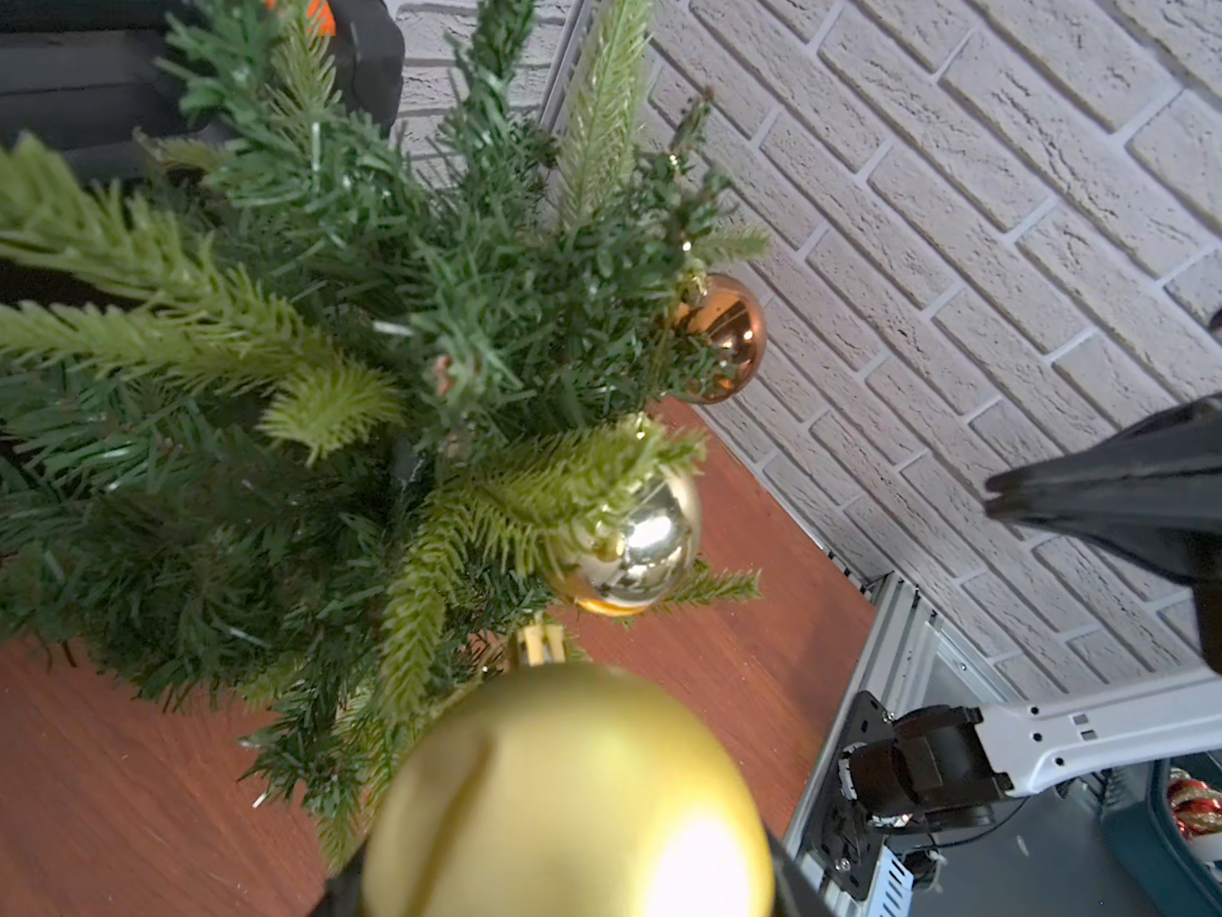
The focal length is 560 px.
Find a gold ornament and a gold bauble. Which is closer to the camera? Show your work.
Gold ornament: pixel (726, 317), depth ≈ 21.0 cm
Gold bauble: pixel (570, 867), depth ≈ 6.4 cm
Comparison: 6.4 < 21.0
Closer: gold bauble
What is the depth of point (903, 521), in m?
0.74
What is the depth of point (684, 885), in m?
0.07
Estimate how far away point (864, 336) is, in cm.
66.6
